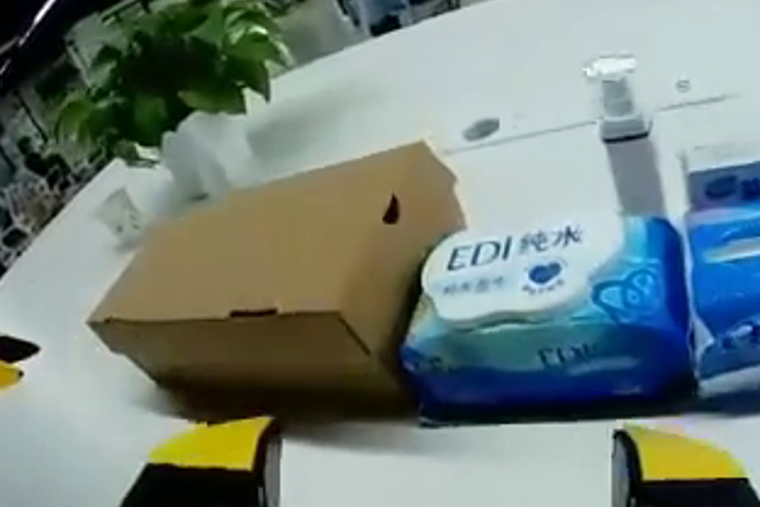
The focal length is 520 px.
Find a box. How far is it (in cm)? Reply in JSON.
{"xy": [278, 291], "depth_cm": 26.5}
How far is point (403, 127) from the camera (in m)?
0.637
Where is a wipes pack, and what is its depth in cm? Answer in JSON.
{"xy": [563, 310], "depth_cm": 21.7}
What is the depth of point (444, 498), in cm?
22.5
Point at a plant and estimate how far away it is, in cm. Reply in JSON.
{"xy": [191, 54], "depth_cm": 65.0}
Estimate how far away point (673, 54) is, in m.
0.504
